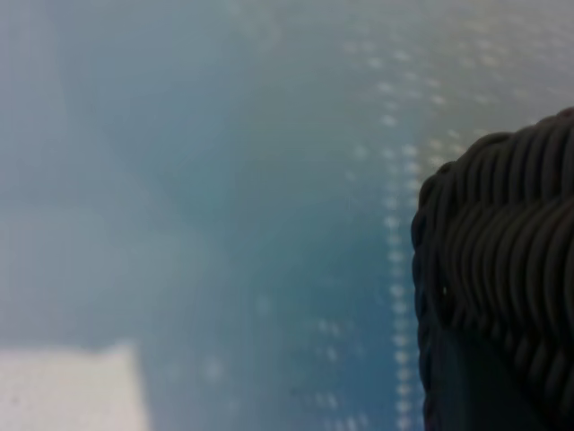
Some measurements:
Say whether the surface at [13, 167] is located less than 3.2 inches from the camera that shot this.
No.
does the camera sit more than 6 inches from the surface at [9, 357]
No.
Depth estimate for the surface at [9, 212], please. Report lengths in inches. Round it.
4 inches.
